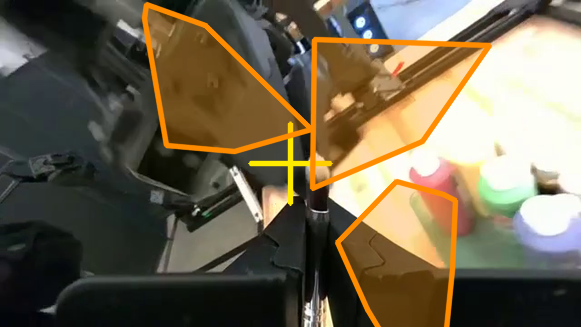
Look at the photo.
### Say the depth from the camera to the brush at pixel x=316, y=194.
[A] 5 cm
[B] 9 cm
[B] 9 cm

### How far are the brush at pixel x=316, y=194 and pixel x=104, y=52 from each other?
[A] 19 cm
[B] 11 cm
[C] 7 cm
[B] 11 cm

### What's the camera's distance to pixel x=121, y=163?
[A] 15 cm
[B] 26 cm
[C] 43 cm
[A] 15 cm

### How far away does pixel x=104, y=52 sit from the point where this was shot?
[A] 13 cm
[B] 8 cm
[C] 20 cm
[A] 13 cm

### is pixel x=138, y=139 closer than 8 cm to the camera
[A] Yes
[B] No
[B] No

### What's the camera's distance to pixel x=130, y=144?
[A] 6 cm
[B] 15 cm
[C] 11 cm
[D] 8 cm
[B] 15 cm

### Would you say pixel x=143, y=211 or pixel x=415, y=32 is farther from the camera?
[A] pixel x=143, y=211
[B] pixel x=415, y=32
[A] pixel x=143, y=211

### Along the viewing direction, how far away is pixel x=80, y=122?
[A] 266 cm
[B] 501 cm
[A] 266 cm

